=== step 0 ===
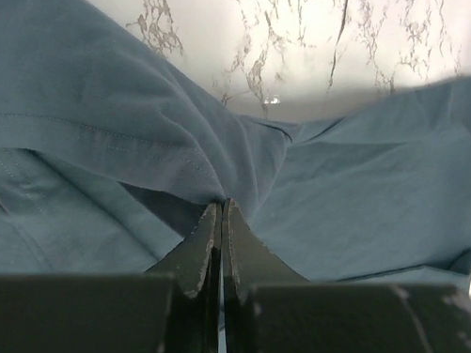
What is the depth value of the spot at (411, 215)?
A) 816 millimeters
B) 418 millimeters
B

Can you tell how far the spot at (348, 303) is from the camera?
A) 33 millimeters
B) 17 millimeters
A

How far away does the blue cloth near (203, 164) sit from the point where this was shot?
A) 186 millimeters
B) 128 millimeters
A

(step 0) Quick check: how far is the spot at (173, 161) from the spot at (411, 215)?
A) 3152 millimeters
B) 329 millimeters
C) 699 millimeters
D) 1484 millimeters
B

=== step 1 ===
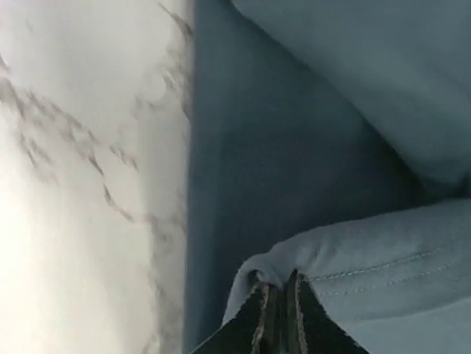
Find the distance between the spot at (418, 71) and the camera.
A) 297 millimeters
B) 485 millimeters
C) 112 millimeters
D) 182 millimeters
D

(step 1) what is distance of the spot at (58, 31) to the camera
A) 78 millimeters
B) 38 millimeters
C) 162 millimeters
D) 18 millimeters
C

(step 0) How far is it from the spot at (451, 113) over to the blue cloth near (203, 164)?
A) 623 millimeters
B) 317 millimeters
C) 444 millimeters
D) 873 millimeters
B

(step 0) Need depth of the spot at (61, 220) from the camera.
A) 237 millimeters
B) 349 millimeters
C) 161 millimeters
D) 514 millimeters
A

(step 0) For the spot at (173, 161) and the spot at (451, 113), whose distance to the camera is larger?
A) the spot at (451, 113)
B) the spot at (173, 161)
A

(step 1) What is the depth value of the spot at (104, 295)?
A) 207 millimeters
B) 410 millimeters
A

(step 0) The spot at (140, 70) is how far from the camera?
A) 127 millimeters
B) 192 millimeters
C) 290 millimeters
B

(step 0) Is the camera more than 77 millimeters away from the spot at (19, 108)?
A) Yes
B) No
A

